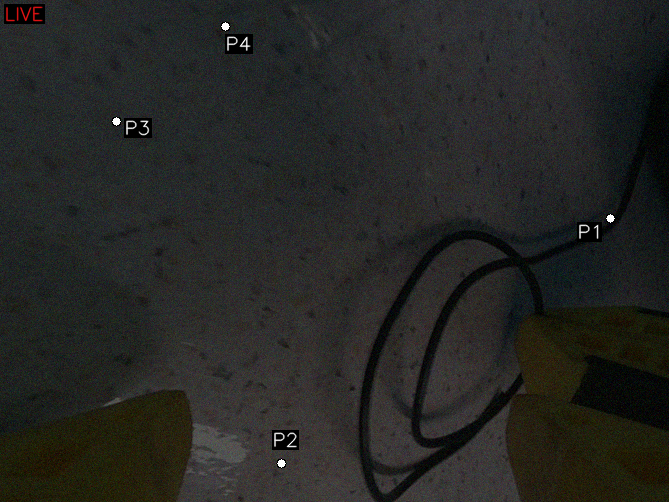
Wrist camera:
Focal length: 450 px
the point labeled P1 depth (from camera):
20.5 cm
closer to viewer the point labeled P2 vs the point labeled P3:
The point labeled P3
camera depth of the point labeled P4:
9.7 cm
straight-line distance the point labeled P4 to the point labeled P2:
11.5 cm
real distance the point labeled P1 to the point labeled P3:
20.7 cm
